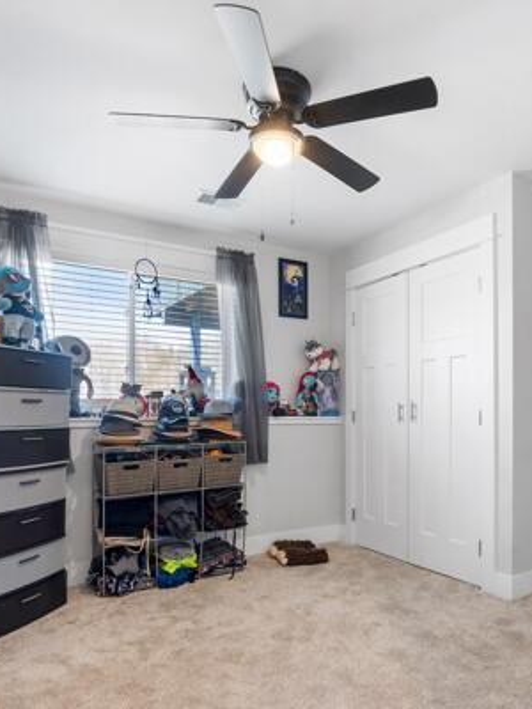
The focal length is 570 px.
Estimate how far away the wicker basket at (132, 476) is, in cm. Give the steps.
Edges: (103, 480), (156, 476)
Actual size ≈ 30.6 cm
Apparent size = sqrt((156 - 103)^2 + (480 - 476)^2) = 53 px
Distance = focal length * actual size / apparent size = 570 * 30.6 / 53 = 329.1 cm
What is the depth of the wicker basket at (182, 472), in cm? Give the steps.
Edges: (157, 474), (201, 474)
Actual size ≈ 26.7 cm
Apparent size = 201 - 157 = 44 px
Distance = focal length * actual size / apparent size = 570 * 26.7 / 44 = 345.9 cm
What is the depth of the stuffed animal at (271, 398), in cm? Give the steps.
Edges: (271, 380), (271, 415)
Actual size ≈ 26.3 cm
Apparent size = 415 - 380 = 35 px
Distance = focal length * actual size / apparent size = 570 * 26.3 / 35 = 428.3 cm
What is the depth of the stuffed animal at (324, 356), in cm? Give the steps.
Edges: (304, 356), (339, 356)
Actual size ≈ 27.7 cm
Apparent size = 339 - 304 = 35 px
Distance = focal length * actual size / apparent size = 570 * 27.7 / 35 = 451.1 cm
